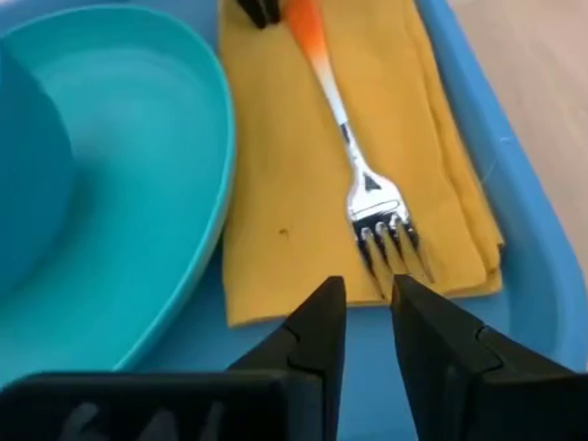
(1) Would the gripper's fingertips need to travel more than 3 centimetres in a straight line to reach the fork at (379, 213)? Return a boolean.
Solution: True
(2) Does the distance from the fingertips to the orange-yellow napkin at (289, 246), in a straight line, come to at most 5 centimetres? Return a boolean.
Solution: False
